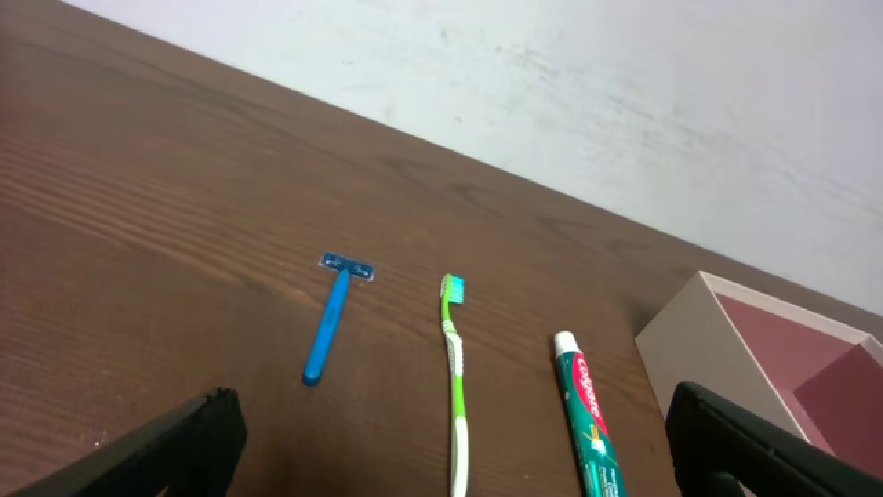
Once the picture is rotated 180 degrees, which would have the larger top-origin y pixel value, the green toothpaste tube at column 593, row 447 or the toothbrush at column 451, row 283?
Answer: The toothbrush.
To hold on to the green toothpaste tube at column 593, row 447 with a single half-width crop, which side should I cut away, right or left?
Answer: Left.
Is it accurate to tell a viewer of this photo that the green toothpaste tube at column 593, row 447 sits on the right side of the blue razor at column 348, row 267?
Answer: Yes.
If the gripper ignored the item closer to the image's bottom edge, which of the green toothpaste tube at column 593, row 447 or the blue razor at column 348, row 267 would it pick?
Answer: The blue razor.
